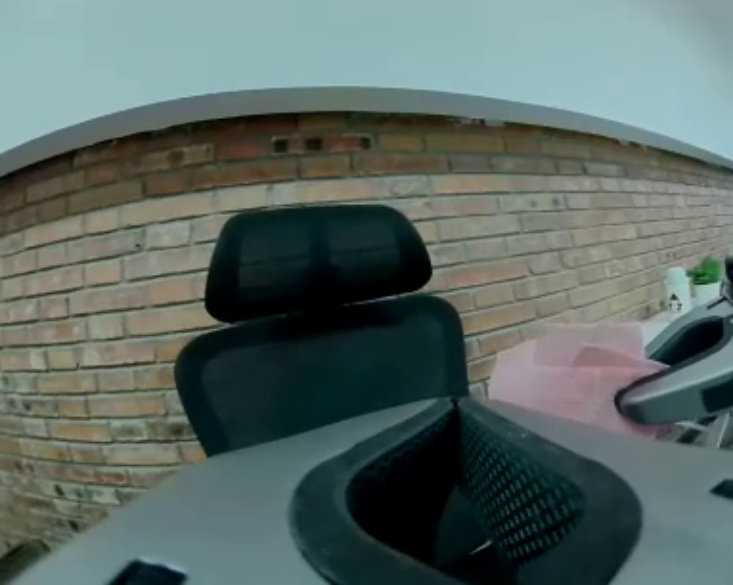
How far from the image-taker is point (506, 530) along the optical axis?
70 millimetres

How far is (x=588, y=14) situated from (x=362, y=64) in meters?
1.281

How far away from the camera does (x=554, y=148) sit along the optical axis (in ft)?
2.693

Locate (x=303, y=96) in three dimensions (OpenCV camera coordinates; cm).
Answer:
(-16.2, -42.3, 57.3)

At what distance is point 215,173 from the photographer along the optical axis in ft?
2.209

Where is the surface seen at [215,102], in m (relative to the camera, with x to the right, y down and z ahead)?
(-0.344, -0.385, 0.541)

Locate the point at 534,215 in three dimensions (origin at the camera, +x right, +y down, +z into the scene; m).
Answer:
(0.529, -0.249, 0.790)

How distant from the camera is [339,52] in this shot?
596 mm

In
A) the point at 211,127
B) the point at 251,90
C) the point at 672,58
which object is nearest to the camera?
the point at 251,90

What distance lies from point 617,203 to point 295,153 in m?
1.216

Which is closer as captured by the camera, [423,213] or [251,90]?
[251,90]

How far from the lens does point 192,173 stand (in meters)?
0.666

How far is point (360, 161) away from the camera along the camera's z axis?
0.725m

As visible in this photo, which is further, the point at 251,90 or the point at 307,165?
the point at 307,165

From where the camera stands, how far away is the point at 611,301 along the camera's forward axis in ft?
2.658

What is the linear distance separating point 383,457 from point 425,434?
0.062 ft

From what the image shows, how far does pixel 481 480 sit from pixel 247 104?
722 millimetres

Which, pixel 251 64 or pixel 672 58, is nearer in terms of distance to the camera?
pixel 251 64

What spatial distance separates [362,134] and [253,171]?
296 millimetres

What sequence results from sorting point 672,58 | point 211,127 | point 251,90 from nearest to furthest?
point 251,90 < point 211,127 < point 672,58

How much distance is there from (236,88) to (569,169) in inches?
42.37

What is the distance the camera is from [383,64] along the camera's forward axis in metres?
0.610

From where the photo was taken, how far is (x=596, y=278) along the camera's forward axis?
0.808m
